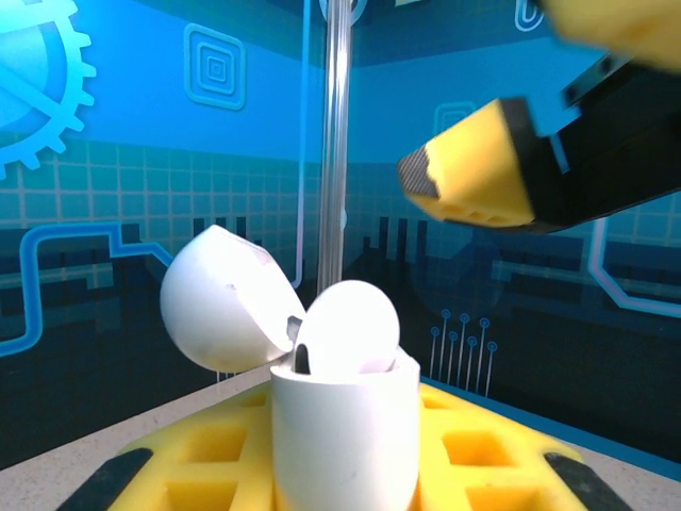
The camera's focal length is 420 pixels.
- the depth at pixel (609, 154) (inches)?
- Approximately 6.3 inches.
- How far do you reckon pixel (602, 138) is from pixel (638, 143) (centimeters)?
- Approximately 1.6 centimeters.
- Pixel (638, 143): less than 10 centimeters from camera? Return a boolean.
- False
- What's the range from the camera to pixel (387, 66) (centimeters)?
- Approximately 80.1 centimeters.
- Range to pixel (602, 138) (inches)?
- Approximately 6.4 inches.
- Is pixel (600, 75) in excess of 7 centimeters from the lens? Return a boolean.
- True
